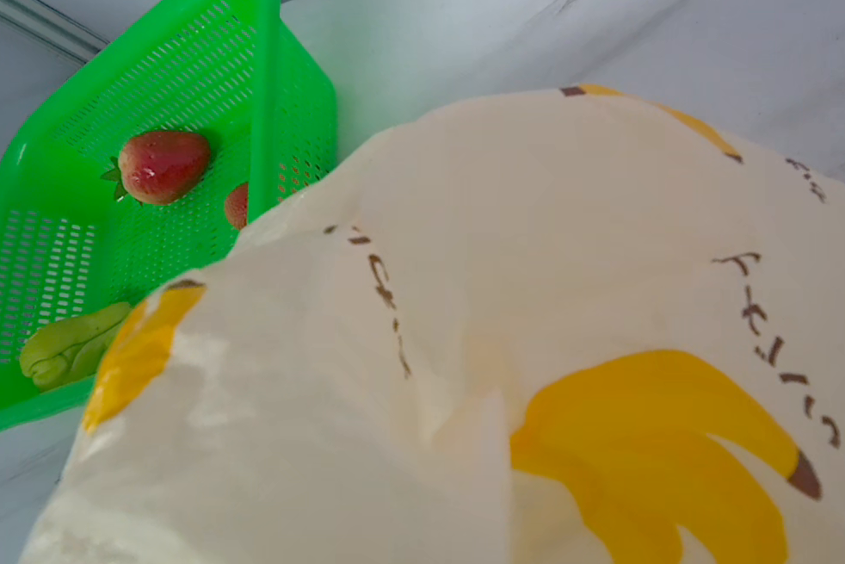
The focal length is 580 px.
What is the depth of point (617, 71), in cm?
31.7
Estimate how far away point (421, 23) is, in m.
0.413
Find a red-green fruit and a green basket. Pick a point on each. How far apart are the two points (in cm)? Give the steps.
Red-green fruit: at (159, 161), depth ≈ 48.1 cm
Green basket: at (206, 68), depth ≈ 45.1 cm
Difference across the image ≈ 8.1 cm
Depth difference = 48.1 − 45.1 = 3.0 cm
Straight-line distance = √(difference across the image² + depth difference²) = √(8.1² + 3.0²) = 8.6 cm
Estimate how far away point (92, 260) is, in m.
0.554
